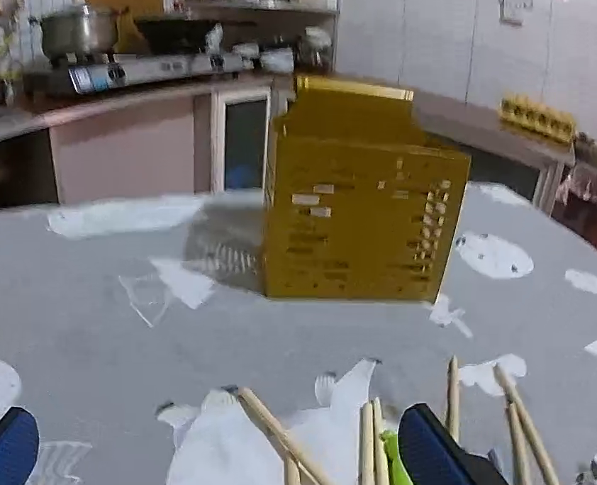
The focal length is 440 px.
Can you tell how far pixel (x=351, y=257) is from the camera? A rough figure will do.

around 344 millimetres

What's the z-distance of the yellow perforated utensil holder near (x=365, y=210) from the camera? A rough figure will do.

around 327 millimetres

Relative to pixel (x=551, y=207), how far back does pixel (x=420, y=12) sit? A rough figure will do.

around 531 millimetres

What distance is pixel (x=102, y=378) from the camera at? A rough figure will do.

around 247 millimetres

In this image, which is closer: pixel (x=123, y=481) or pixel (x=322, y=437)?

pixel (x=123, y=481)

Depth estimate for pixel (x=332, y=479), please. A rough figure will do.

around 209 millimetres

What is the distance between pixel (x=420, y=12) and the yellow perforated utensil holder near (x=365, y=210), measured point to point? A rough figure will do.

around 1808 millimetres

